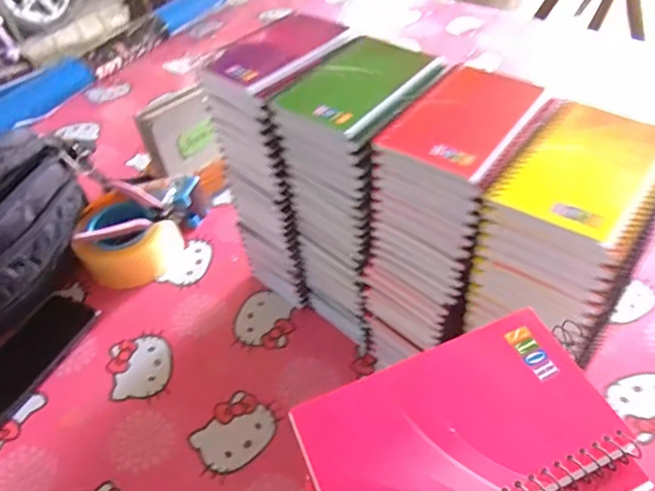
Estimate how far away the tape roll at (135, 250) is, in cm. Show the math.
Opposite edges: (80, 219), (173, 267)
Actual size ≈ 13.6 cm
Apparent size = √((173 − 80)² + (267 − 219)²) = 105 px
Focal length ≈ 540 px
Distance from the camera = focal length × actual size ÷ apparent size = 540 × 13.6 ÷ 105 = 69.9 cm
